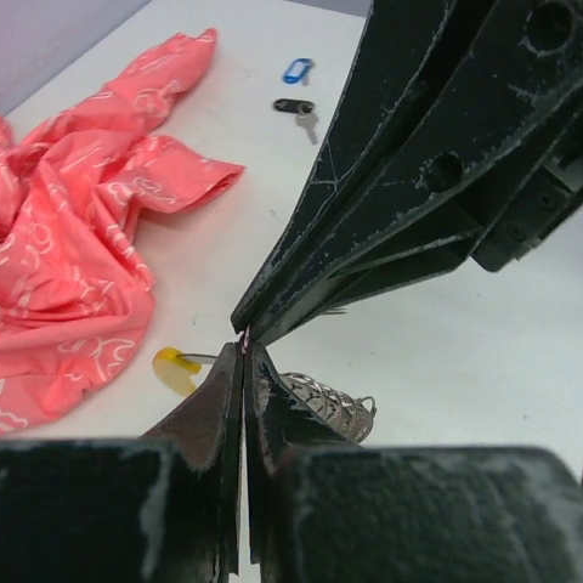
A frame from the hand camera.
> Which edge of the silver key located at <305, 120>, right or left as the camera sees it, should a person grab to hold it at the end farthest from the gripper?
Right
> Seen from the wrist camera, if the gripper carried a box over to the silver key located at <305, 120>, which way would the gripper move, right or left?
Right
